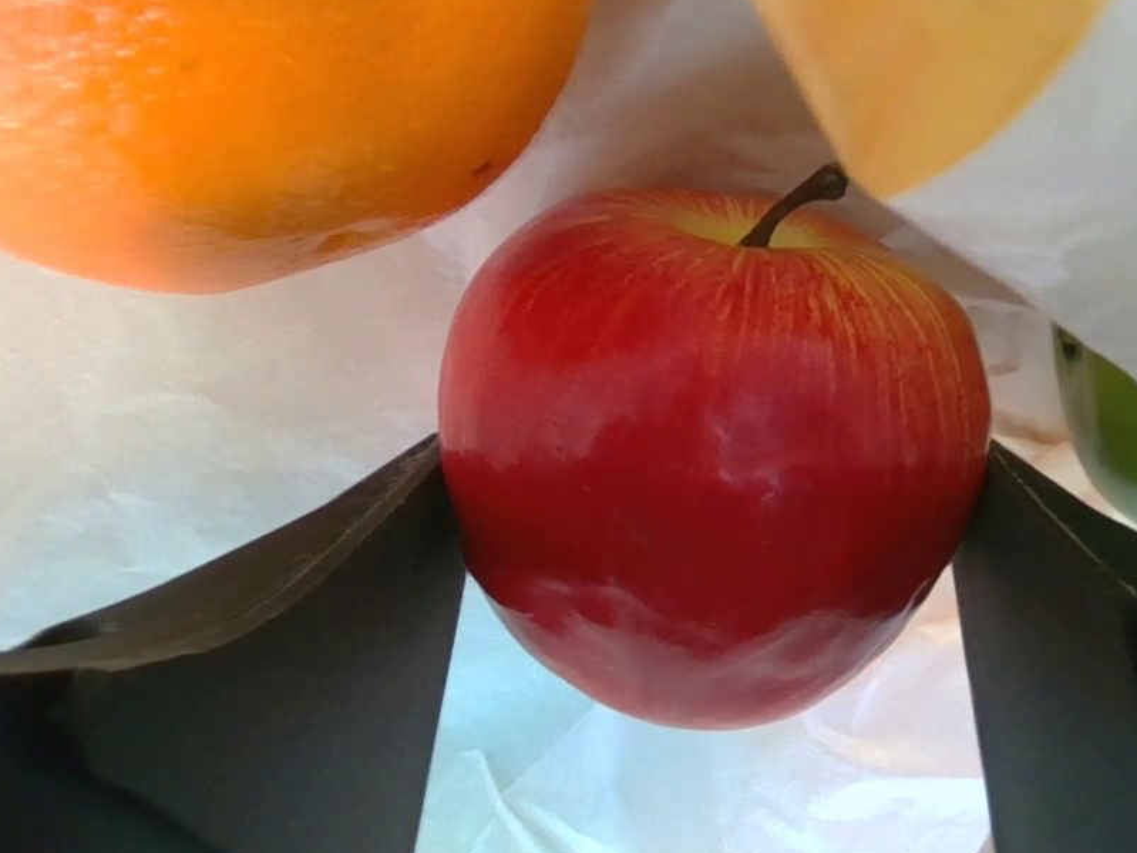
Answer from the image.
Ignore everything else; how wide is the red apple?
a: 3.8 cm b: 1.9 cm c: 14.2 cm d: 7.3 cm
d

